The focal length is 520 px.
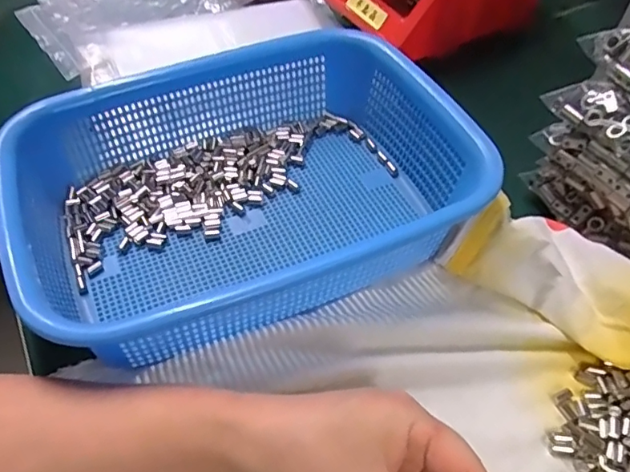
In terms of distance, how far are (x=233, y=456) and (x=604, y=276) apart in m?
0.245

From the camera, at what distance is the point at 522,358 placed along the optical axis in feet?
1.052

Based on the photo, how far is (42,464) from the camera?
0.709 feet

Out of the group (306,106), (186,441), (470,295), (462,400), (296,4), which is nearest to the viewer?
(186,441)

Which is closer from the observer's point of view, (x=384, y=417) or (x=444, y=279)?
(x=384, y=417)

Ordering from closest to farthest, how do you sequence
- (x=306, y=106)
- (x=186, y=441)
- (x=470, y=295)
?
1. (x=186, y=441)
2. (x=470, y=295)
3. (x=306, y=106)

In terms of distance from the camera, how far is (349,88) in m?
0.435

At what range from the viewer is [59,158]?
0.364 metres

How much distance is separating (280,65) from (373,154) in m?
0.100

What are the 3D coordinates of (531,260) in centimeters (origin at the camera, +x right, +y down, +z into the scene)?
(13.1, 1.6, 33.0)

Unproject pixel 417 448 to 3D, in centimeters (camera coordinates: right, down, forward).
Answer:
(4.4, 9.3, 22.5)

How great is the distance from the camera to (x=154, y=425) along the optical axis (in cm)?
22.4

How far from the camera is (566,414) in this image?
0.990ft

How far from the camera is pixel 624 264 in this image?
12.79 inches

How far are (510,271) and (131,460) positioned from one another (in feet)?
0.810

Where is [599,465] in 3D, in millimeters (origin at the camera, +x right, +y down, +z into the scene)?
(151, 123, 281)

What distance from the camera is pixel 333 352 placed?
0.307 m

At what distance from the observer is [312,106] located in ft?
1.455

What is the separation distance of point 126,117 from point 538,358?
0.320 meters

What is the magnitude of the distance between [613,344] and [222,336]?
22.7 centimetres

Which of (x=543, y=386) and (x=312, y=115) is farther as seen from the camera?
(x=312, y=115)

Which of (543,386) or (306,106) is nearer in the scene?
(543,386)

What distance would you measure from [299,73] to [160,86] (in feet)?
0.354
